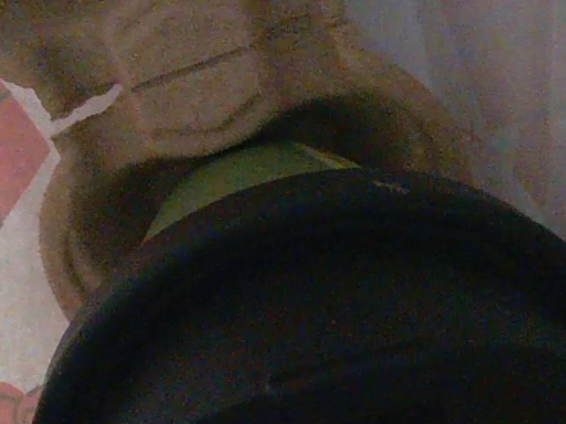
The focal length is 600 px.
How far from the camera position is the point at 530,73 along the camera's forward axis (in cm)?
17.6

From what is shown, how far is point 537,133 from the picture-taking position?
7.22 inches

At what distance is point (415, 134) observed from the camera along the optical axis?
0.15 m

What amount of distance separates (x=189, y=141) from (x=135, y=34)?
0.087ft

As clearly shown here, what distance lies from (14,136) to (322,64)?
99 millimetres

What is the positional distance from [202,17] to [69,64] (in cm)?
3.7

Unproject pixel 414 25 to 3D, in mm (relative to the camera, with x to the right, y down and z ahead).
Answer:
(37, -52, 172)

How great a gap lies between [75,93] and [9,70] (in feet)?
0.05

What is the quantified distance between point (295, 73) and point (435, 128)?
1.50 inches

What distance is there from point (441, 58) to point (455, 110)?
1.6cm

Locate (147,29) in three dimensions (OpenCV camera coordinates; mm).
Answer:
(-30, -41, 134)

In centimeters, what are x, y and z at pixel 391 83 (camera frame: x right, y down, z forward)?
(2.5, -3.0, 14.2)

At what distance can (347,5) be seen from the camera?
17.0 cm

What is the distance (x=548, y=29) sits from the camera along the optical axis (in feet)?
0.56

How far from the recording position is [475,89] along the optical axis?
0.586 ft

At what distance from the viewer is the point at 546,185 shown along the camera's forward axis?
0.624ft

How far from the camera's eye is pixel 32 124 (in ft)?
0.58

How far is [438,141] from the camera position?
0.495ft
